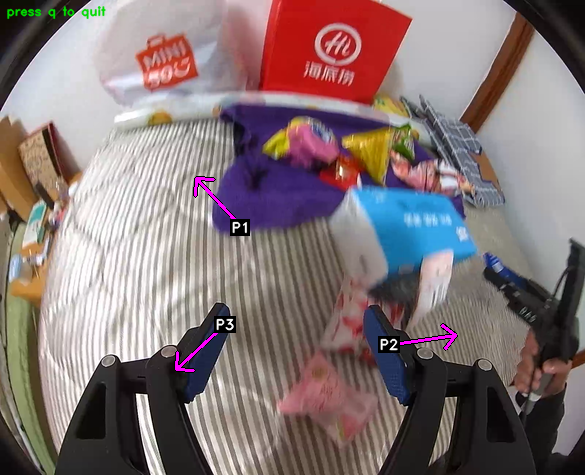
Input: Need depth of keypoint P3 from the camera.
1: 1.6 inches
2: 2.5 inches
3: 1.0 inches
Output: 2
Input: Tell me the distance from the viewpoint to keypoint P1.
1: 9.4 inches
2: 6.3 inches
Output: 1
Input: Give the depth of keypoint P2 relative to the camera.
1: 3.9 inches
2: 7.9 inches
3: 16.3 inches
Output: 2
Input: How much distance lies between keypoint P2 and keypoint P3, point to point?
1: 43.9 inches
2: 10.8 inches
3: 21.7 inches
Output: 2
